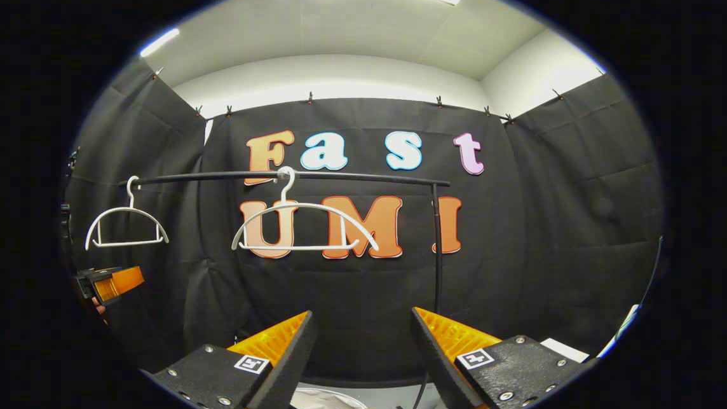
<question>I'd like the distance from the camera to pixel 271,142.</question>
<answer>about 99.5cm</answer>
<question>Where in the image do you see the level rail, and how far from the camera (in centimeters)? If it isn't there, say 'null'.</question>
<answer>343,175, 48.0cm</answer>
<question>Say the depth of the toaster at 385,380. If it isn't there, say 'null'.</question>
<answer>null</answer>
